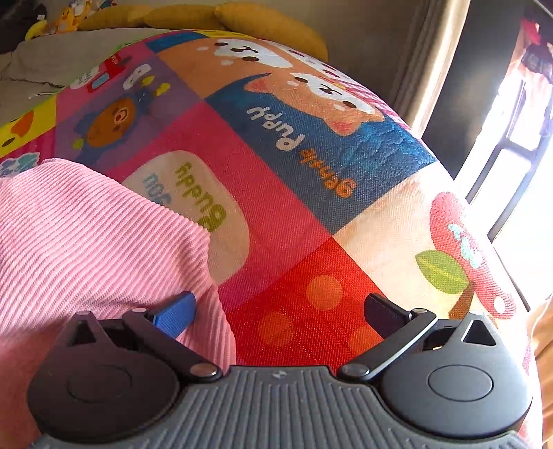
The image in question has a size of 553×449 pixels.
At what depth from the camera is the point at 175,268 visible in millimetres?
126

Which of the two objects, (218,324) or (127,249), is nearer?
(127,249)

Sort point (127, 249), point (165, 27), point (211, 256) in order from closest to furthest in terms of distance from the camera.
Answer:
point (127, 249), point (211, 256), point (165, 27)

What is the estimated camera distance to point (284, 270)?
0.170 m

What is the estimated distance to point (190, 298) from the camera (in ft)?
0.407

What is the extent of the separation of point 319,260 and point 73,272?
144 mm

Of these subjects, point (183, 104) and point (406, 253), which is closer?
point (406, 253)

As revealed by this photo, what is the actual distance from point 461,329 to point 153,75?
40.0cm

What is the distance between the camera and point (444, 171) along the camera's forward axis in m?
0.246

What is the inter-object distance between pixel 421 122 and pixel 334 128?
18.64 inches

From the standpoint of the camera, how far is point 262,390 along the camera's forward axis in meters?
0.050

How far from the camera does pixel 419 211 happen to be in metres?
0.181

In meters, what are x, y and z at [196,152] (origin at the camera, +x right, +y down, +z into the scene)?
(-0.075, -0.072, 0.215)

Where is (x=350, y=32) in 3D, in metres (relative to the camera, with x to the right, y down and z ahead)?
(0.264, -0.752, 0.723)

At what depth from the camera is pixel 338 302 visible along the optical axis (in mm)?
157

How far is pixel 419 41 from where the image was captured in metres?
0.445

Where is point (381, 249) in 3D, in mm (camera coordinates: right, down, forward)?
(70, 11, 167)

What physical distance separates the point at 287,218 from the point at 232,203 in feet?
0.146

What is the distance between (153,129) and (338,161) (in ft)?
0.636

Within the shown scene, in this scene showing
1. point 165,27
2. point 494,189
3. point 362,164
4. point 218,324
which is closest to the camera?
point 218,324

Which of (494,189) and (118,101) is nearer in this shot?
(118,101)

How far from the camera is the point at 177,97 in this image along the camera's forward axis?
24.8 centimetres

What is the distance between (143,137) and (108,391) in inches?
10.22
